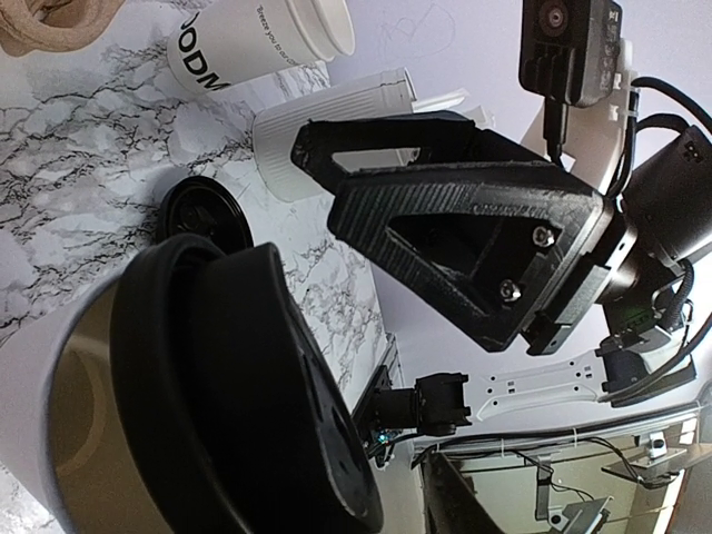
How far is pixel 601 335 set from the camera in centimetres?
64.8

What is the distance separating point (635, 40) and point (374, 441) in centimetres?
86.6

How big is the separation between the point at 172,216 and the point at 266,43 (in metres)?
0.13

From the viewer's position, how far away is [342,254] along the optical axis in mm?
531

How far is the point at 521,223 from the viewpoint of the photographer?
0.11 metres

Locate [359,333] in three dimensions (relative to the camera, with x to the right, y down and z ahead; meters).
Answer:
(-0.004, 0.086, 0.549)

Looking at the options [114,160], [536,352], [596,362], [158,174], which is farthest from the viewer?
[596,362]

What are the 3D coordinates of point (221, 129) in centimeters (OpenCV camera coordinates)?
(-12.0, -12.3, 28.9)

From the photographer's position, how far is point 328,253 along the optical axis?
0.48 meters

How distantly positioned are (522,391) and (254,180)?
1.345 ft

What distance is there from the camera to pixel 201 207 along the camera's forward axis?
0.25 meters

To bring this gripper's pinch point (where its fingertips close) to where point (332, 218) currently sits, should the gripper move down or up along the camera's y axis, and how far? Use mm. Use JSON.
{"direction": "up", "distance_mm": 67}

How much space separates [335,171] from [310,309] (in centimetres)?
28.1

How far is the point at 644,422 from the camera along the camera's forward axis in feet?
2.02

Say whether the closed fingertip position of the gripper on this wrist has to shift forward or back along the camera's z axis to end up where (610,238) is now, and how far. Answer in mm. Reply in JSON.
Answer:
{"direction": "forward", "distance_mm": 17}

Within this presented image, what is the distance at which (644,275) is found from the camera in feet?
0.62

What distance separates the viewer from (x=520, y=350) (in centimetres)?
69.3

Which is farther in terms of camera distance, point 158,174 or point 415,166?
point 158,174

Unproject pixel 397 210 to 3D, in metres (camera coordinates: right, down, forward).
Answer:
(0.009, -0.016, 0.096)

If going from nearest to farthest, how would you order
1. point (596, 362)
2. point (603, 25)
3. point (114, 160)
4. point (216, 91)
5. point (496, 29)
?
1. point (603, 25)
2. point (114, 160)
3. point (216, 91)
4. point (596, 362)
5. point (496, 29)

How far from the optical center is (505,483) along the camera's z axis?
2426 millimetres

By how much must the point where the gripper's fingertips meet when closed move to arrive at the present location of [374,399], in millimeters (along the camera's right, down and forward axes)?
(16, 132, 442)

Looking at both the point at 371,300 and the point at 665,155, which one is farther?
the point at 371,300

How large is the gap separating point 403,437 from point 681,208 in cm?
50.4

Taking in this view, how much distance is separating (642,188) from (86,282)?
0.29 meters

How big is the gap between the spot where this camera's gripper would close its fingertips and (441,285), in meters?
0.06

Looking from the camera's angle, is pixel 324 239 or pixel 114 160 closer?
pixel 114 160
